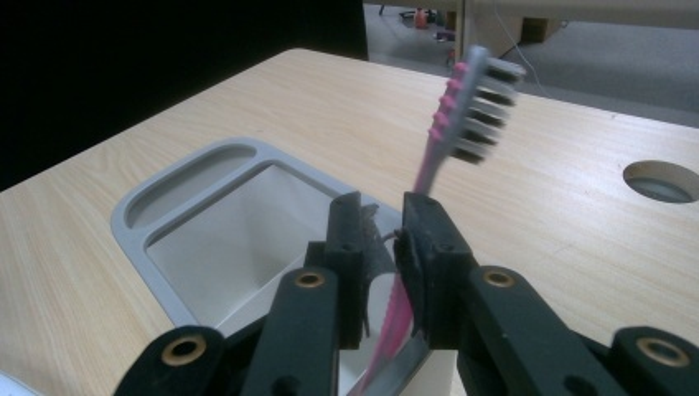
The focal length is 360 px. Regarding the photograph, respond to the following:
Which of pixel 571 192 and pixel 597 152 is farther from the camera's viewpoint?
pixel 597 152

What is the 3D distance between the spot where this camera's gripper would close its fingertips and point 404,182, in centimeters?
20.4

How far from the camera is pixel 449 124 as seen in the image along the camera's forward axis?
3.71 inches

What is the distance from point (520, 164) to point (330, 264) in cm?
27.6

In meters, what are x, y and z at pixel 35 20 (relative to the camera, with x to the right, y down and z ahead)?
(-0.439, -0.248, 0.500)

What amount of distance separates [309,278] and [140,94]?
2.286 feet

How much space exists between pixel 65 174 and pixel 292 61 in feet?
1.105

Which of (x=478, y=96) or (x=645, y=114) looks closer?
(x=478, y=96)

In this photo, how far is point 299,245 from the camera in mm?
209

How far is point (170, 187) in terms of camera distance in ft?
0.570

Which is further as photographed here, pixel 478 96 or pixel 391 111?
pixel 391 111

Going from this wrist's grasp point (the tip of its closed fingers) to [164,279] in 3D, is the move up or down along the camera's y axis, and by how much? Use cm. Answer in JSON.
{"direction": "down", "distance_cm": 2.2}

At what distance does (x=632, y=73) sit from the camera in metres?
1.522

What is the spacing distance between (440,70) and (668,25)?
907 mm

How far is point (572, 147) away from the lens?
0.308 metres

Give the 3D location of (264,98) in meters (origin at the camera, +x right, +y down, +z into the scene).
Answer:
(-0.113, -0.133, 0.479)

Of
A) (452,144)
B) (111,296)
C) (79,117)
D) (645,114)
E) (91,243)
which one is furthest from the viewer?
(645,114)

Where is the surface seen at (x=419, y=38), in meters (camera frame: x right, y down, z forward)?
(0.437, -0.984, 2.211)

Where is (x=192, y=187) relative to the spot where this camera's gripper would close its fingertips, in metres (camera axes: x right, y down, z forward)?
(-0.087, -0.012, 0.066)

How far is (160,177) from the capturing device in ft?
0.567

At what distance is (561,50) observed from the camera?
1.780m

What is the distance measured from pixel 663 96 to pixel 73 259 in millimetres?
1851

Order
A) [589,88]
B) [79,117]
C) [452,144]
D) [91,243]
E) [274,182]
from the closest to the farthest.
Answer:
1. [452,144]
2. [274,182]
3. [91,243]
4. [79,117]
5. [589,88]

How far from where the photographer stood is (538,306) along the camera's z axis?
0.205ft

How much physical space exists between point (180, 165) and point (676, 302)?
10.94 inches

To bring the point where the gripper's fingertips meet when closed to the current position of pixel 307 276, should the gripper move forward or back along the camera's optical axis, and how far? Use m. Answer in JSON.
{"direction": "back", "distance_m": 0.042}

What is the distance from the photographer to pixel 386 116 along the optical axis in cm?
39.4
